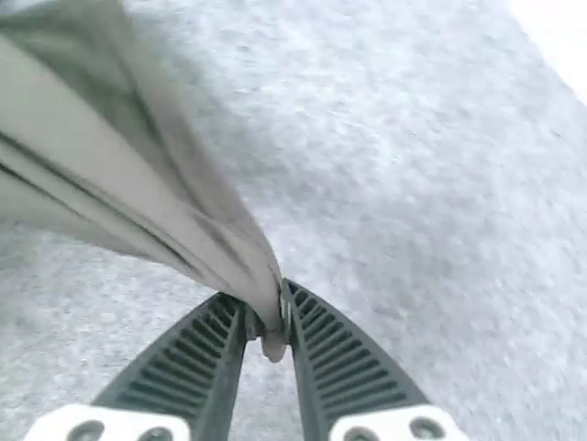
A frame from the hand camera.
the point at 357,110 further than 60 cm from cam Answer: no
Using depth, how far is the point at 317,362 from the point at 447,94? Answer: Looks like 30.0 cm.
What's the straight distance from the point at 107,280 over to the point at 272,126? Answer: approx 15.5 cm
What's the z-distance of the point at 215,314 from the camera? Answer: That's 11.4 cm.
